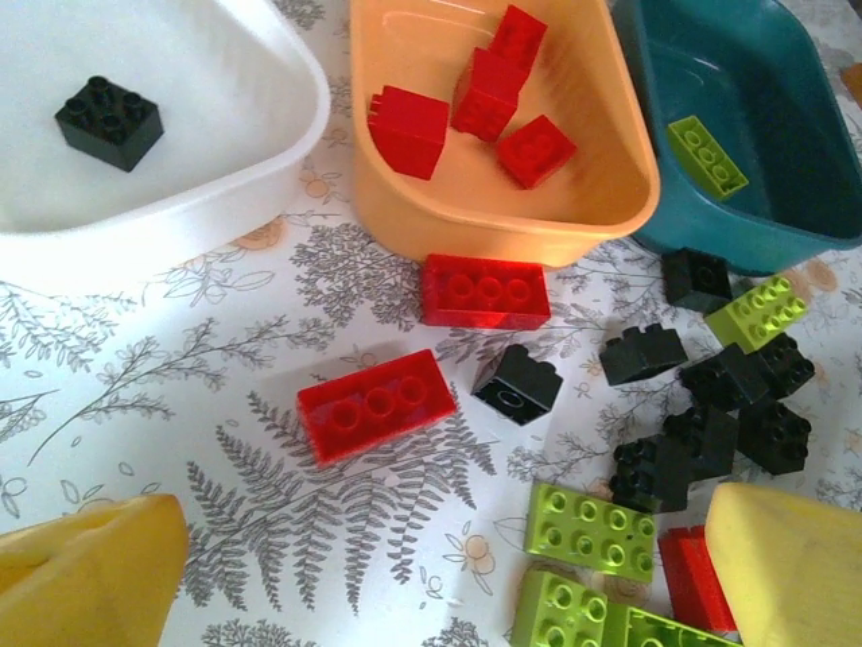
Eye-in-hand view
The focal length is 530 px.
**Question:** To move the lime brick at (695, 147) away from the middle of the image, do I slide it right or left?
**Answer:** right

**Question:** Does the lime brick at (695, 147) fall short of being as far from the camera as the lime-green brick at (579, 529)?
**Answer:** no

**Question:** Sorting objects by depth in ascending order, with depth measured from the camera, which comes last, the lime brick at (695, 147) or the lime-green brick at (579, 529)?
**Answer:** the lime brick

